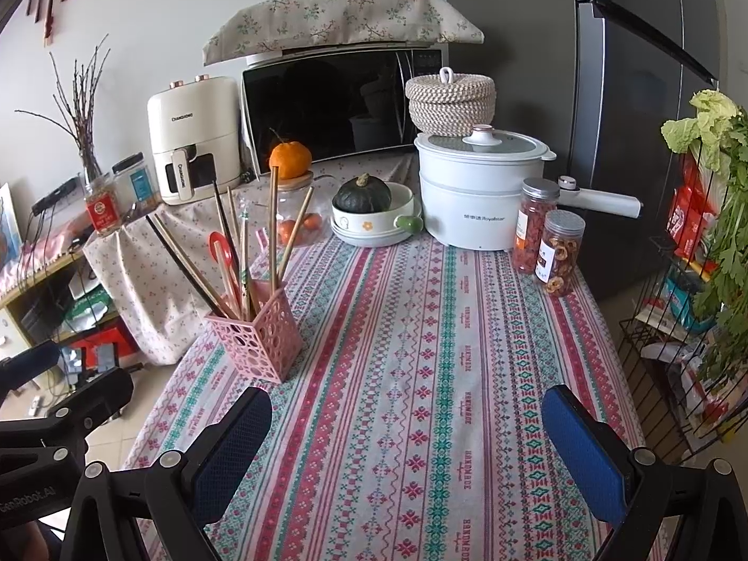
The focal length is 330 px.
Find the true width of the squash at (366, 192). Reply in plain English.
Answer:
Just about 9.7 cm.
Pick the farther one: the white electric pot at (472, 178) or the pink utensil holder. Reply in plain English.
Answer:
Farther: the white electric pot
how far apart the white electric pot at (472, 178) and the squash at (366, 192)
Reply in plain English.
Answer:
approx 18.7 cm
